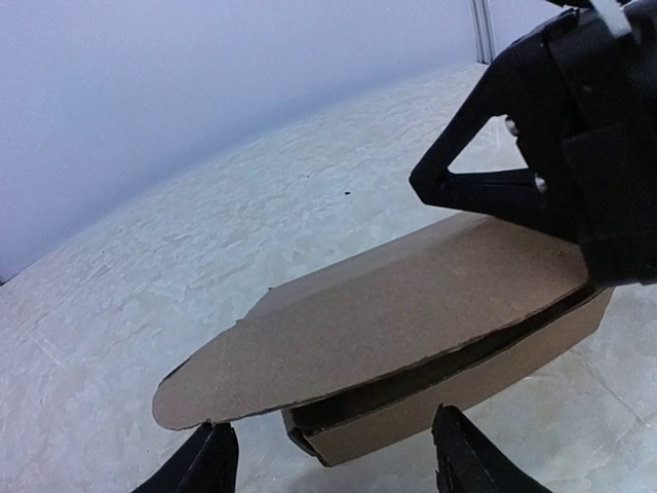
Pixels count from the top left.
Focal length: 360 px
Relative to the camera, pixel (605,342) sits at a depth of 17.0 cm.
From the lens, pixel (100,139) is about 51.6 cm away.
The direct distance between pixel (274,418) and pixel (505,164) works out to 31.8 cm.
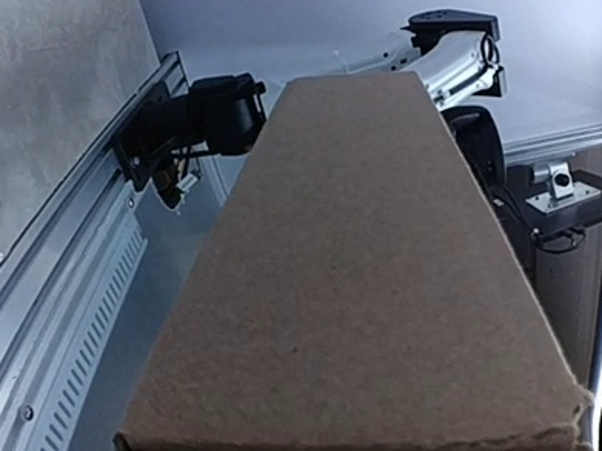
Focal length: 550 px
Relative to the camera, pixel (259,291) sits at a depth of 7.9 cm.
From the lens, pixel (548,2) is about 72.9 cm away.
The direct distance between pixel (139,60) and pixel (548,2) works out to 60.8 cm.
